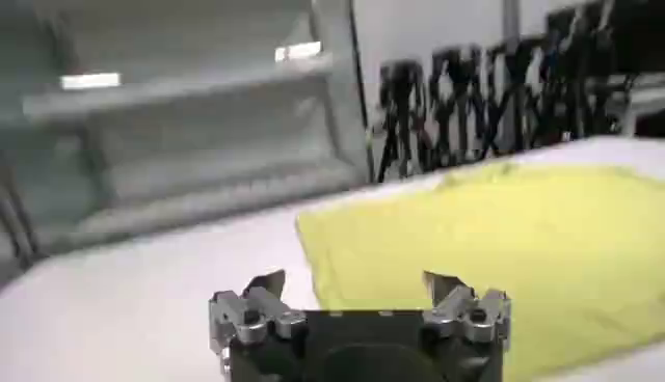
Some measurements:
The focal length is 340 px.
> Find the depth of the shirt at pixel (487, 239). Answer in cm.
Roughly 44.2cm.
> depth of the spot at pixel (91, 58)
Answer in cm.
Roughly 125.9cm.
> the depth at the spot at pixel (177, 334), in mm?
Roughly 349mm.
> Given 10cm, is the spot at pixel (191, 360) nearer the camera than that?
No.
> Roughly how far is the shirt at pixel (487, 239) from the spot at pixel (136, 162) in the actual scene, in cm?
Roughly 135.3cm.
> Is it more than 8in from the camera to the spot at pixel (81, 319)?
Yes.
